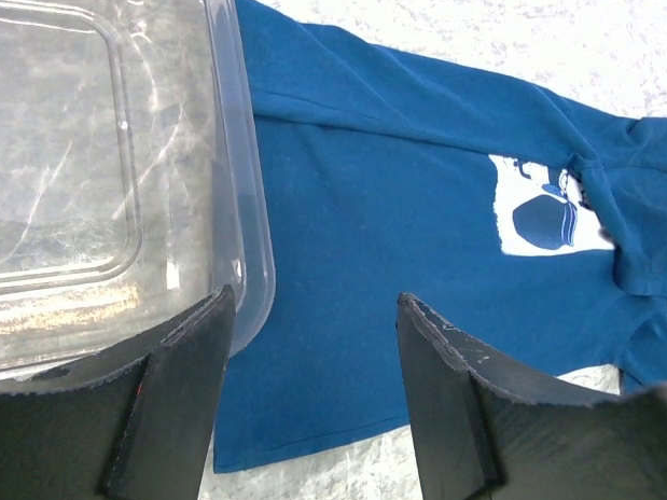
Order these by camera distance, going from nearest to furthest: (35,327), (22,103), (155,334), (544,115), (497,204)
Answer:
(155,334), (35,327), (22,103), (497,204), (544,115)

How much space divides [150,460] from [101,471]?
1.7cm

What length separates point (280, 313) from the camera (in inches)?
11.80

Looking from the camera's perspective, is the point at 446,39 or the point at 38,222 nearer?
the point at 38,222

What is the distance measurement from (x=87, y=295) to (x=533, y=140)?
1.383ft

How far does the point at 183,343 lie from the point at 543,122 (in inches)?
17.67

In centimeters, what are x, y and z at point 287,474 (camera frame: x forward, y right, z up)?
(28.2, -3.1, -15.1)

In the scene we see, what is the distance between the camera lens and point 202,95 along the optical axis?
0.311 meters

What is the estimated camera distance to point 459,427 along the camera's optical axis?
0.078 meters

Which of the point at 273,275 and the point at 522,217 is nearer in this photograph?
the point at 273,275

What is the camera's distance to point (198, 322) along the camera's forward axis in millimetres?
111

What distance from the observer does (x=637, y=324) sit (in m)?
0.425

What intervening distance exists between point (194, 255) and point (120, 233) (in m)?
0.049

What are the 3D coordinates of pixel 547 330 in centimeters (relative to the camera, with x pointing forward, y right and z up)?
(39.2, 20.0, -7.5)

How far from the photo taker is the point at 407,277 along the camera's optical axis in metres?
0.347

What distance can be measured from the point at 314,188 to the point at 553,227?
25.7cm

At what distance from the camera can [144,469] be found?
0.082 metres

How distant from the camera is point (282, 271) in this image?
0.306 meters

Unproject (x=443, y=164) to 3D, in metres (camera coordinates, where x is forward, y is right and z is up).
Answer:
(0.385, 0.100, 0.078)

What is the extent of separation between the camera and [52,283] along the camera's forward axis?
25.1 centimetres

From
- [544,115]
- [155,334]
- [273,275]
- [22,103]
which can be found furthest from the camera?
[544,115]

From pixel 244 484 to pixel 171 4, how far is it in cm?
34.6

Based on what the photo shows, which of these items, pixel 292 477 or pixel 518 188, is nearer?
pixel 292 477
